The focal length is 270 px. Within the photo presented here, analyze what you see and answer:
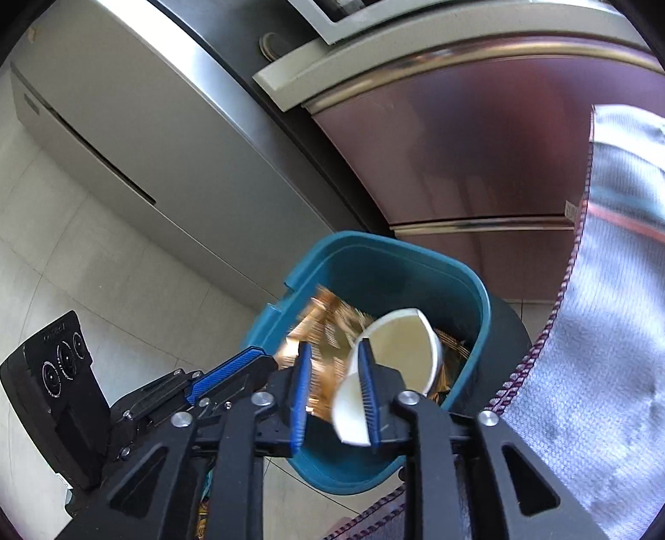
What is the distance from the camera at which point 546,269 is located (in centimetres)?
45.6

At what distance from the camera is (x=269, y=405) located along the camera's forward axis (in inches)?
3.07

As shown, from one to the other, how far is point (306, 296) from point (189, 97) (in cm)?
35.9

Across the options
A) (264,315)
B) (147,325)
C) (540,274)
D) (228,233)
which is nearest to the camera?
(264,315)

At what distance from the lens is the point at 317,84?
335 mm

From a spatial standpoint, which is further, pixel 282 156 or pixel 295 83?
pixel 282 156

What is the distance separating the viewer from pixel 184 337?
1.02 meters

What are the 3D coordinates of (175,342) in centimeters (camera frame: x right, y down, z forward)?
(-69.3, 31.2, 99.0)

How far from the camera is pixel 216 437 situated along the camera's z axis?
0.07m

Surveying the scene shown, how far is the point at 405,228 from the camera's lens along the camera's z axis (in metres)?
0.57

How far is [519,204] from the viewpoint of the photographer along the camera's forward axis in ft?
1.26

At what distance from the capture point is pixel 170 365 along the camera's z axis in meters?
0.95

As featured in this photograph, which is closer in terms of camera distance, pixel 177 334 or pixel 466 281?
pixel 466 281

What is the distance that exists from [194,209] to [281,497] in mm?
999

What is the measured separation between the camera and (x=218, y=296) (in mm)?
1182

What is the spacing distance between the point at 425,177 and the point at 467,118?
15.0 cm

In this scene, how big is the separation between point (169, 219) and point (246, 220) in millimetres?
317

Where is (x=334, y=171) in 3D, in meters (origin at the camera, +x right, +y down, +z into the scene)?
(0.004, -0.205, 0.524)

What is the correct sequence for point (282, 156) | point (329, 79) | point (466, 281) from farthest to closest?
point (282, 156) → point (329, 79) → point (466, 281)

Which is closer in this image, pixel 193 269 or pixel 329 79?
pixel 329 79

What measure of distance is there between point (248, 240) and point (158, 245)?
0.58 metres

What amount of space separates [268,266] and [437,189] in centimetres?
52.5

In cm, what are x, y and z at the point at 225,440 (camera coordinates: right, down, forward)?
(-3.1, 4.8, 5.9)
